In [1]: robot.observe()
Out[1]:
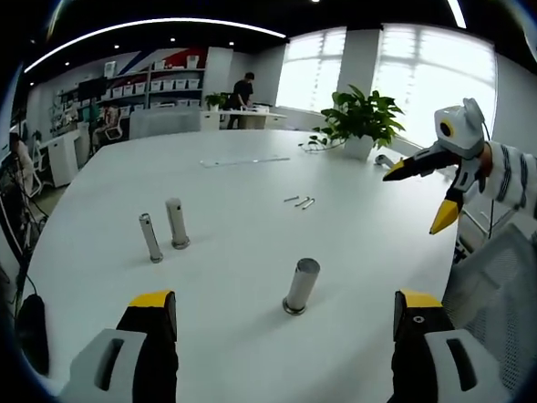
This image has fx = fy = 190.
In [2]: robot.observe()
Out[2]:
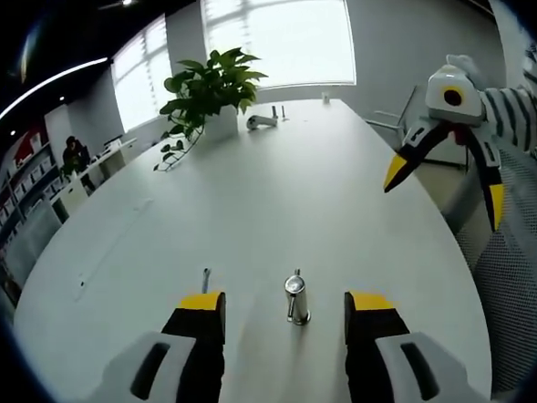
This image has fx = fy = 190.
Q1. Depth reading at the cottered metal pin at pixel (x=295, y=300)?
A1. ~0.4 feet

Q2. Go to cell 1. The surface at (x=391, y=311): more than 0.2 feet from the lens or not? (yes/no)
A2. yes

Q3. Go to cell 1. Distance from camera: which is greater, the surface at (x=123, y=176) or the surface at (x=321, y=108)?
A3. the surface at (x=321, y=108)

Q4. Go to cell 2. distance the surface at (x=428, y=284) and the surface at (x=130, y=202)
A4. ~2.0 feet

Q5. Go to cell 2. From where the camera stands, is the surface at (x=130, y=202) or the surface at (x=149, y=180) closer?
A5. the surface at (x=130, y=202)

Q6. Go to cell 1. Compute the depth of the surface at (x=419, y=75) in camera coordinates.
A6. ~4.7 feet

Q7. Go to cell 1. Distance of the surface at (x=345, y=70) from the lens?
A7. ~7.5 feet

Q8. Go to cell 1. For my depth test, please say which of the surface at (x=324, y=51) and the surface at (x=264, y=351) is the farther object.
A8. the surface at (x=324, y=51)

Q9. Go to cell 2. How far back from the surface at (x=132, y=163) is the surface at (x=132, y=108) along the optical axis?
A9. ~5.7 feet

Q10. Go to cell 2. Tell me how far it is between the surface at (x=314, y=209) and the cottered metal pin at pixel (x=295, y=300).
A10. ~0.6 feet

